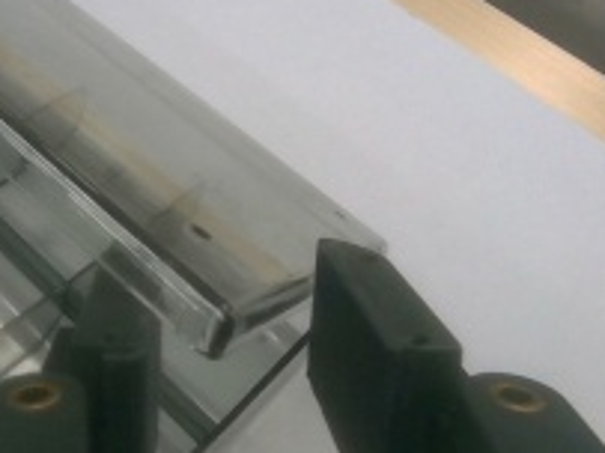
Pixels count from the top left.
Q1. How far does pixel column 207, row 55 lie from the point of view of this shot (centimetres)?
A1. Approx. 29.9 centimetres

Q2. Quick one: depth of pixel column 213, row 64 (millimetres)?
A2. Approx. 297 millimetres

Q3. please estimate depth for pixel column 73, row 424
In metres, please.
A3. Approx. 0.060 metres

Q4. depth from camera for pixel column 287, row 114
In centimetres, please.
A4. Approx. 29.1 centimetres

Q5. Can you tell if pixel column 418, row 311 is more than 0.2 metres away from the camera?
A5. No

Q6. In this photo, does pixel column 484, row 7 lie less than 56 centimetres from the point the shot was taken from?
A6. Yes

